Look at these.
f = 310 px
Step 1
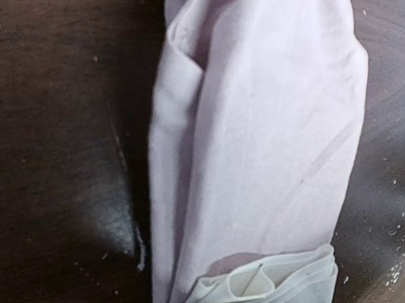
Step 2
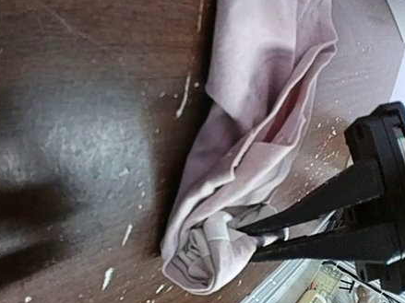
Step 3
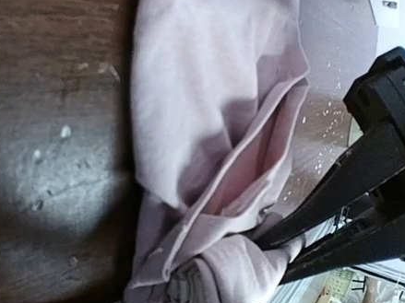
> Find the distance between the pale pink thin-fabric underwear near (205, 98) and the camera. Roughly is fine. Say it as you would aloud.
Nine centimetres
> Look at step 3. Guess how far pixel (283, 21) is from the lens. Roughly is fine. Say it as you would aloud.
Eleven centimetres
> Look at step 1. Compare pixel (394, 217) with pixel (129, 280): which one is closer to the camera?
Pixel (129, 280)
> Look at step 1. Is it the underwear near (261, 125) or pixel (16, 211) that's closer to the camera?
Pixel (16, 211)
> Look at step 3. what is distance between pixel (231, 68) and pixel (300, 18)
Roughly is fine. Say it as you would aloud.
Ten centimetres
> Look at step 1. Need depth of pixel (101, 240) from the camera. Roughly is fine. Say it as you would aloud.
Eight centimetres
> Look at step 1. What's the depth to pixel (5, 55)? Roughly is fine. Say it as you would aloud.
Six centimetres
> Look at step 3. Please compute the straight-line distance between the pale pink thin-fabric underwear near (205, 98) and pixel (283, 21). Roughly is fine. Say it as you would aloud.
Five centimetres
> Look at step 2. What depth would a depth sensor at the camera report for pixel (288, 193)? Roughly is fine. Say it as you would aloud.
Twenty-five centimetres
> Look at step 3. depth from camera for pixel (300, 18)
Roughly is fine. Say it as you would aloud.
Sixteen centimetres
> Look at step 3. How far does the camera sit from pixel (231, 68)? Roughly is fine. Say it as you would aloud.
Nine centimetres
